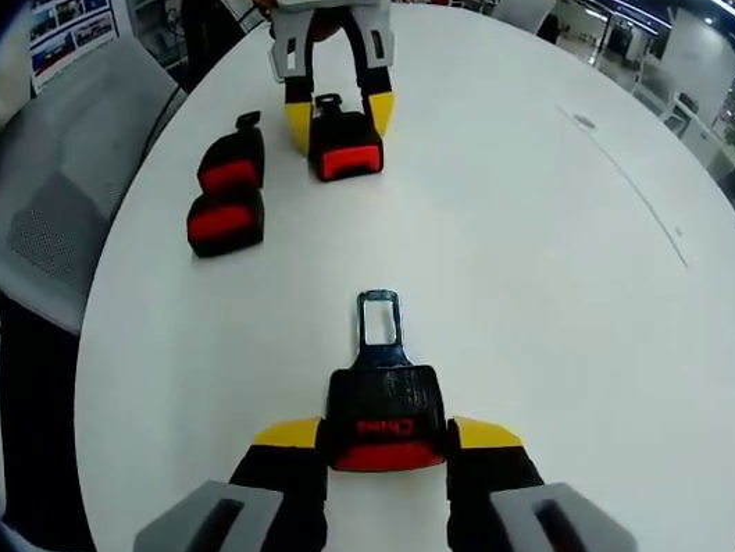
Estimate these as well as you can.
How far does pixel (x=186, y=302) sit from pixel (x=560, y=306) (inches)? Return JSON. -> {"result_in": 9.8}
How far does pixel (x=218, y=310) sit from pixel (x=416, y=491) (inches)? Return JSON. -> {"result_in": 5.9}
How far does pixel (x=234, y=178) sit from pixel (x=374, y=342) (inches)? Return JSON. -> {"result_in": 6.0}
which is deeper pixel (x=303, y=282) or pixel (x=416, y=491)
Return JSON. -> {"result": "pixel (x=303, y=282)"}
